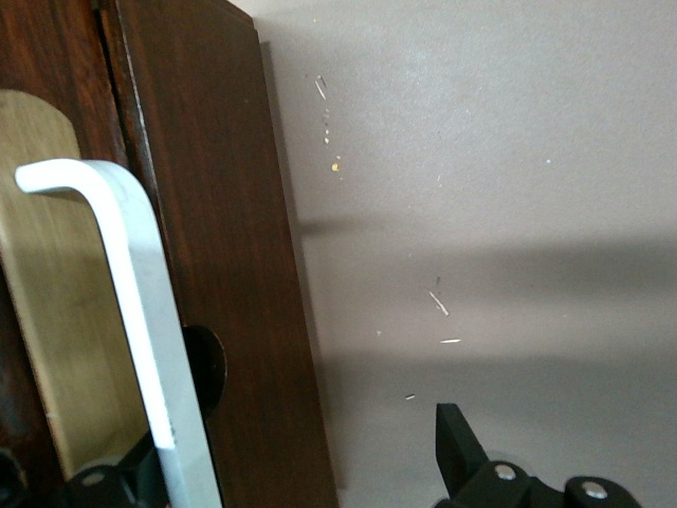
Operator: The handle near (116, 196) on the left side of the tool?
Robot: Yes
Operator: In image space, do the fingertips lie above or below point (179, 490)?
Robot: Above
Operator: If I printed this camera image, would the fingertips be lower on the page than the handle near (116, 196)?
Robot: Yes
